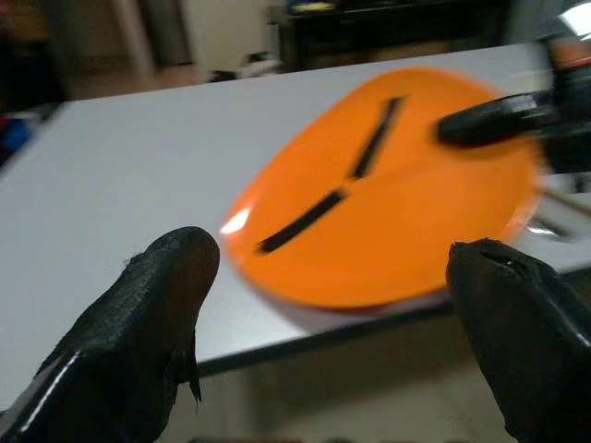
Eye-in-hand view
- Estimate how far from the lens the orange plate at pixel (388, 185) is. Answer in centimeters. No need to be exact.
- 28 cm.
